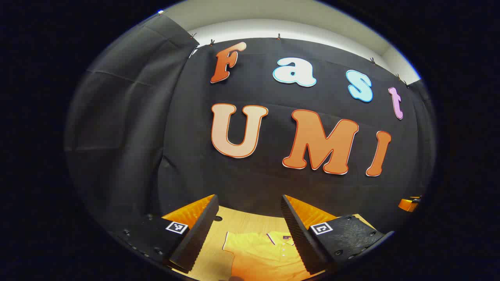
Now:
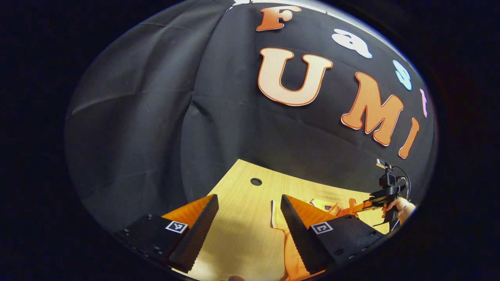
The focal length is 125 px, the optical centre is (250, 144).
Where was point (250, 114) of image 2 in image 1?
[207, 166]
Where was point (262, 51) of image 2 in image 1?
[213, 108]
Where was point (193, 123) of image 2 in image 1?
[166, 174]
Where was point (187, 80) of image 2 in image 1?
[159, 139]
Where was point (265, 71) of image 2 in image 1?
[216, 128]
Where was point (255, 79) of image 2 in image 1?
[209, 135]
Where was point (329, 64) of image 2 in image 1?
[265, 111]
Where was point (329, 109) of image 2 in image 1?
[271, 155]
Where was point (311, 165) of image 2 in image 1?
[268, 204]
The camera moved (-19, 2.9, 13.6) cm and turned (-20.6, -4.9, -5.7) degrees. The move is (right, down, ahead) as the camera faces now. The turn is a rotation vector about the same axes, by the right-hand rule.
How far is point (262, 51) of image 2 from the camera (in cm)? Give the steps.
In image 1: (213, 108)
Lens distortion: too large to triangulate
Estimated depth ≈ 43.3 cm
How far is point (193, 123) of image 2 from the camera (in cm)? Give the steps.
In image 1: (166, 174)
Lens distortion: too large to triangulate
Estimated depth ≈ 56.3 cm
